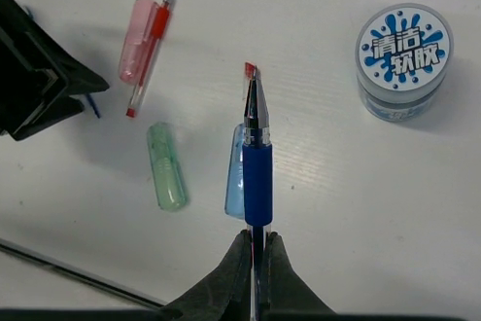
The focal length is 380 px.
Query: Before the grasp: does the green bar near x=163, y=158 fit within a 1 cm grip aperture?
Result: no
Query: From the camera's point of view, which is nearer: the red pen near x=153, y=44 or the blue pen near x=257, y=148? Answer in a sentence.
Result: Comparing the red pen near x=153, y=44 with the blue pen near x=257, y=148, the nearer to the camera is the blue pen.
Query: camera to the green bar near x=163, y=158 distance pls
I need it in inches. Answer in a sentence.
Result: Seen from the camera, the green bar near x=163, y=158 lies at a depth of 14.2 in.
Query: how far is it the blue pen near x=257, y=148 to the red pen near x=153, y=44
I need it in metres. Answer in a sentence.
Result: distance from the blue pen near x=257, y=148 to the red pen near x=153, y=44 is roughly 0.308 m
